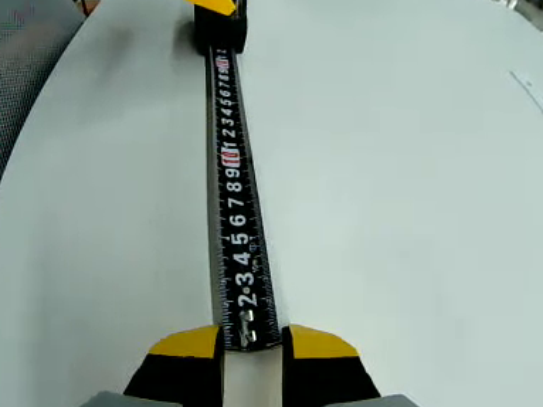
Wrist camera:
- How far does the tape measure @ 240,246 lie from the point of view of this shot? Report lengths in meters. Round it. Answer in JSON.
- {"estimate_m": 0.14}
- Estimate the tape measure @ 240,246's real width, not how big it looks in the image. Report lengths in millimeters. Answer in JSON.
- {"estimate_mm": 24}
